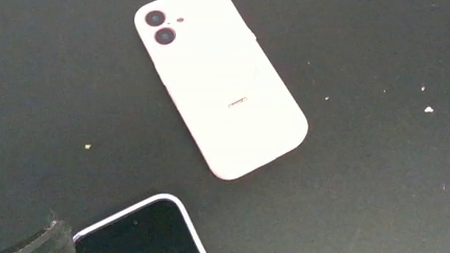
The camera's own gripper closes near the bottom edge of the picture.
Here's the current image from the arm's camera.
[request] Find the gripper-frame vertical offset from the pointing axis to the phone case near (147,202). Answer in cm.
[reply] The TCP, moving up or down in the tool frame to center on the phone case near (147,202), needs to go 10 cm down.
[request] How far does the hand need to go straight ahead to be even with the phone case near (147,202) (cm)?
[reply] Roughly 14 cm.
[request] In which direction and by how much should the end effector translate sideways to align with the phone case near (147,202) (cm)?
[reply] 7 cm to the left to line up with the phone case near (147,202).
